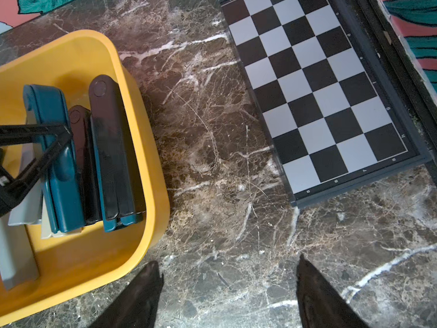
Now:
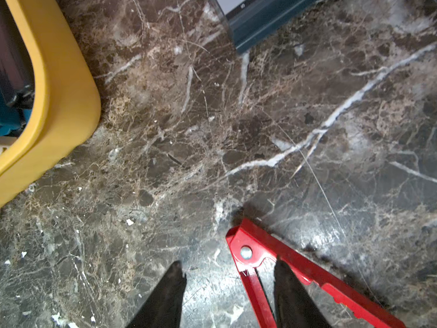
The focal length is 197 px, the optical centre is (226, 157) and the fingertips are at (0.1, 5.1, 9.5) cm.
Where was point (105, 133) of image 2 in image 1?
[164, 238]
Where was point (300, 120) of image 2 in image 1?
[337, 274]
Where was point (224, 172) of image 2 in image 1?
[266, 303]
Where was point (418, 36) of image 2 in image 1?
[435, 232]
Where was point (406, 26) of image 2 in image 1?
[425, 221]
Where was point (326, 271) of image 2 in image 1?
out of view
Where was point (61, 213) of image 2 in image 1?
[104, 303]
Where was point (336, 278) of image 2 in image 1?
out of view
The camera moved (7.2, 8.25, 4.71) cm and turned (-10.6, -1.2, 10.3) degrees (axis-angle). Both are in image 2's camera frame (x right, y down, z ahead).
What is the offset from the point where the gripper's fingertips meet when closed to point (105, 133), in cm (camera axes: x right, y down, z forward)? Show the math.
Match in image 1: (164, 238)
Lens distortion: small
Corrected for the turn = (164, 238) rotated by (10.6, 1.2, -10.3) degrees = (183, 206)
Parallax in x = 183 - 105 = 78 px
Pixels from centre = 183 - 226 = -43 px
Depth = (focal length · move right - pixels from centre · move ahead) / parallax = (197 · 7.2 - (-43) · 4.71) / 78 = (1418.4 - (-202.53)) / 78 = 1620.93 / 78 = 20.8 cm
Right of the camera = (x - centre x) · depth / focal length = (105 - 226) · 20.8 / 197 = -12.8 cm
Down from the camera = (y - centre y) · depth / focal length = (133 - 157) · 20.8 / 197 = -2.5 cm
From the fingertips = (right, down, depth) - fingertips = (-12.8, -2.5, 20.8) - (0.1, 5.1, 9.5) = (-12.9, -7.6, 11.3) cm
Between the fingers? no
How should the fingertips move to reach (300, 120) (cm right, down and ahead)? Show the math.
Match in image 1: (337, 274)
Lens distortion: small, but non-square pixels can throw off triangulation
Depth by eye ≈ 17.2 cm
Right of the camera ≈ 6.5 cm
Down from the camera ≈ -3.0 cm
From the fingertips = (right, down, depth) - fingertips = (6.5, -3.0, 17.2) - (0.1, 5.1, 9.5) = (6.4, -8.1, 7.7) cm
Between the fingers? no
